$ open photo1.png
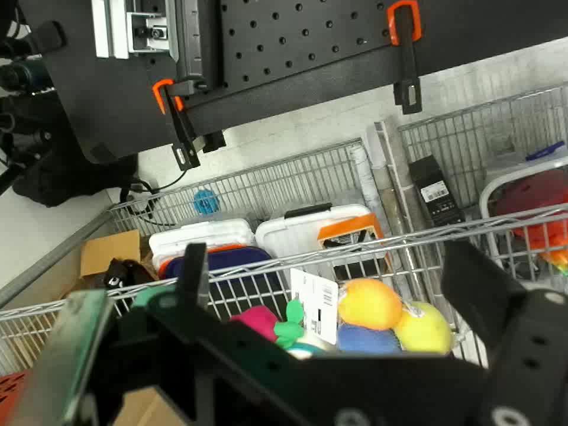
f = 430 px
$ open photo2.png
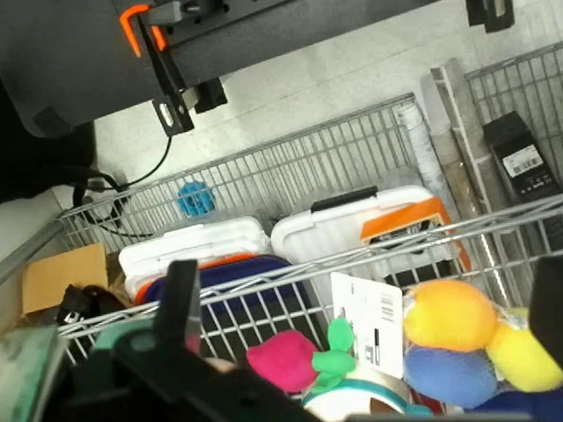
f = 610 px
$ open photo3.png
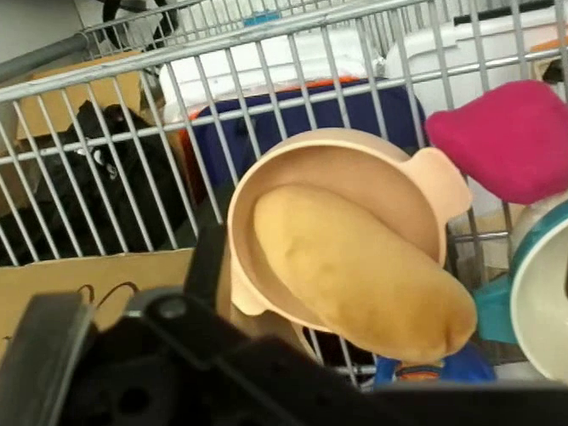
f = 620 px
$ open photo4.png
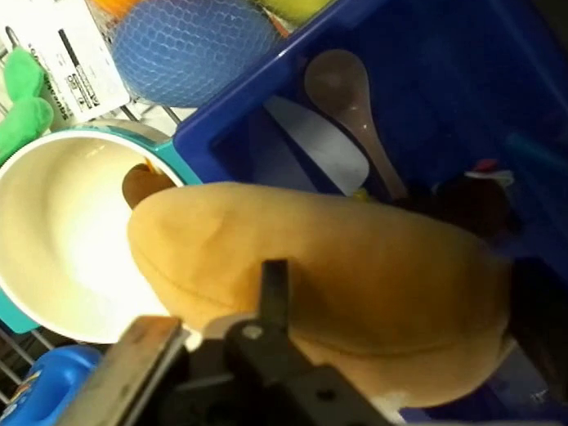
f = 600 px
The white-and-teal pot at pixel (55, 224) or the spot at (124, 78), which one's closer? spot at (124, 78)
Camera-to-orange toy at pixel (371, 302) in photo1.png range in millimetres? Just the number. 575
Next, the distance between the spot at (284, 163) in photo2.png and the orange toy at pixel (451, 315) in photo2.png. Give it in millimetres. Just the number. 788
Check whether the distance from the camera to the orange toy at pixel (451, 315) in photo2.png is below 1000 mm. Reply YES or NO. YES
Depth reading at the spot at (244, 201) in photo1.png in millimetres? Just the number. 1359
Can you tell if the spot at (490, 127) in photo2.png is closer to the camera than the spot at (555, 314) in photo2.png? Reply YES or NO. NO
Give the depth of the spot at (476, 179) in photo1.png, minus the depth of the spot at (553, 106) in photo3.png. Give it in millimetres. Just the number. 859
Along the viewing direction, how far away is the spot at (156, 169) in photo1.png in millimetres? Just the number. 1406
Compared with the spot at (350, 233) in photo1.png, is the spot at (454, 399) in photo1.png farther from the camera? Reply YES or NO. NO
